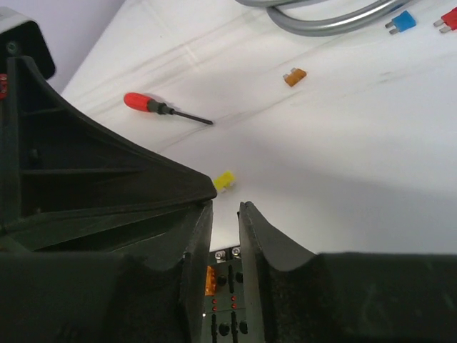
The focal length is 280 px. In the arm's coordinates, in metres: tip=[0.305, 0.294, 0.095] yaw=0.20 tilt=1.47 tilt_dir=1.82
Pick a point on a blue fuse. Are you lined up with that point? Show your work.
Blue fuse: at (403, 21)
Where the gripper would land if lowered straight down: (219, 207)
Offset right in the picture ≈ 0.138 m
Offset up in the picture ≈ 0.174 m
Picture right, in the arm's axes = (cos(yaw), sin(yaw)) = (cos(0.20), sin(0.20)) = (0.980, 0.199)
Picture up, in the arm's axes = (-sin(yaw), cos(yaw)) = (-0.199, 0.980)
Move = offset right × picture right + offset up × picture up = 0.138 × (0.980, 0.199) + 0.174 × (-0.199, 0.980) = (0.101, 0.198) m
Target = tip + move = (0.305, 0.294) + (0.101, 0.198) = (0.406, 0.492) m
Length of the move = √(0.101² + 0.198²) = 0.222 m
Lined up (within 0.02 m)? 0.222 ≥ 0.02, so no
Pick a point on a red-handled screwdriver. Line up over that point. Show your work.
Red-handled screwdriver: at (164, 108)
Where the gripper would land if lowered straight down: (219, 207)
Offset right in the picture ≈ -0.122 m
Offset up in the picture ≈ 0.191 m
Picture right, in the arm's axes = (cos(yaw), sin(yaw)) = (cos(0.20), sin(0.20)) = (0.980, 0.199)
Picture up, in the arm's axes = (-sin(yaw), cos(yaw)) = (-0.199, 0.980)
Move = offset right × picture right + offset up × picture up = -0.122 × (0.980, 0.199) + 0.191 × (-0.199, 0.980) = (-0.158, 0.163) m
Target = tip + move = (0.305, 0.294) + (-0.158, 0.163) = (0.147, 0.457) m
Length of the move = √((-0.158)² + 0.163²) = 0.227 m
Lined up before moving (within 0.02 m)? 0.227 ≥ 0.02, so no
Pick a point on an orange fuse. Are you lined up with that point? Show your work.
Orange fuse: at (295, 76)
Where the gripper would land if lowered straight down: (219, 207)
Offset right in the picture ≈ 0.039 m
Offset up in the picture ≈ 0.163 m
Picture right, in the arm's axes = (cos(yaw), sin(yaw)) = (cos(0.20), sin(0.20)) = (0.980, 0.199)
Picture up, in the arm's axes = (-sin(yaw), cos(yaw)) = (-0.199, 0.980)
Move = offset right × picture right + offset up × picture up = 0.039 × (0.980, 0.199) + 0.163 × (-0.199, 0.980) = (0.006, 0.168) m
Target = tip + move = (0.305, 0.294) + (0.006, 0.168) = (0.311, 0.462) m
Length of the move = √(0.006² + 0.168²) = 0.168 m
Lined up (within 0.02 m)? 0.168 ≥ 0.02, so no
